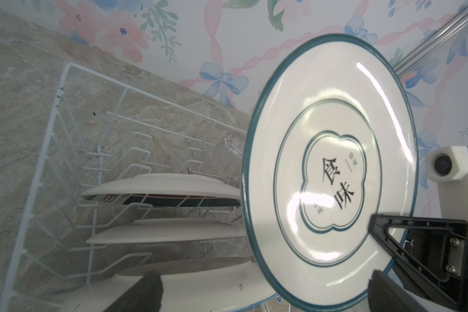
How far is the plain-backed plate located at (210, 287) displaced sideways from the gripper fingers? -> 0.040 m to the left.
How far is the dish rack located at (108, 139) displaced sideways from the gripper fingers? -> 0.258 m to the left.
How far is the white teal-rimmed plate located at (330, 159) displaced sideways from the gripper fingers? -> 0.052 m to the right.
how far do the fingers have to go forward to get to the dish rack -> 0.273 m.
